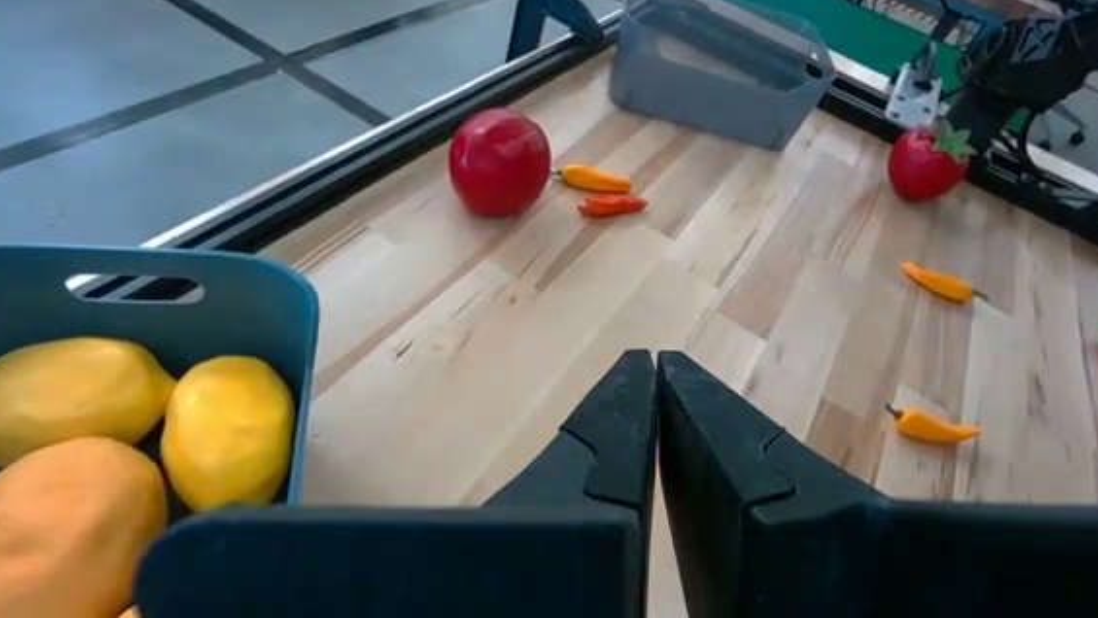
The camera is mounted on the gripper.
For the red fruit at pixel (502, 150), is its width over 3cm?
Yes.
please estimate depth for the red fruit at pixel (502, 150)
About 40.0cm.
